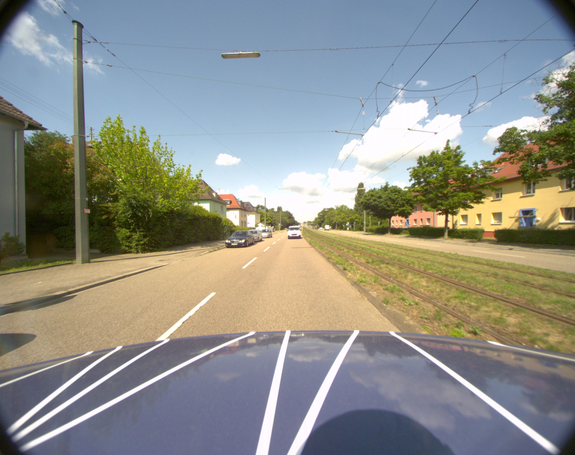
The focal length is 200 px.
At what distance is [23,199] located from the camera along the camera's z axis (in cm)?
1002

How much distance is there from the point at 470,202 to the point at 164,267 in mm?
31837

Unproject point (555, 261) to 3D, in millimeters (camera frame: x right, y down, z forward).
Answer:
(14030, 1673, 10603)

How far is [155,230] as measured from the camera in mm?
13875

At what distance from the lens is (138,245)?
12.9 m

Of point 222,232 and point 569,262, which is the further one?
point 222,232

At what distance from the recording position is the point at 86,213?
29.9ft

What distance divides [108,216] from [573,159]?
27071 mm

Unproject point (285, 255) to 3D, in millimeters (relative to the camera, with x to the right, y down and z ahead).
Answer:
(-182, 1540, 12043)

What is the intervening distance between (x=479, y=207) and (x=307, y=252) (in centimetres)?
2699

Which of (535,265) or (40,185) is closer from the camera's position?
(535,265)

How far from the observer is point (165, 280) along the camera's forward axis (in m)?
6.99

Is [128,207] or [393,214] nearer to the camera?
[128,207]

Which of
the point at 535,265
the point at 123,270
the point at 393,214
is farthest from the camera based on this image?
the point at 393,214

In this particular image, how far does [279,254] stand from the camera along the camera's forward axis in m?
12.7

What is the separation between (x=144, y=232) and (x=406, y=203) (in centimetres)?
4309

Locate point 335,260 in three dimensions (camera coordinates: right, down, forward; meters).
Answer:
(2.18, 1.43, 9.37)

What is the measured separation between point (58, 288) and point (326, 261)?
29.7 feet

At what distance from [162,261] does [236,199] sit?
48.7 m

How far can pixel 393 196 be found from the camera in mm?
35631

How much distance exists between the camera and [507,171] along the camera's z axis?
2418cm

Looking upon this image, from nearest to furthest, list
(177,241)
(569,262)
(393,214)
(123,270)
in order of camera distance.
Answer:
(123,270)
(569,262)
(177,241)
(393,214)

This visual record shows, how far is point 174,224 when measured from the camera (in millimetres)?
16188
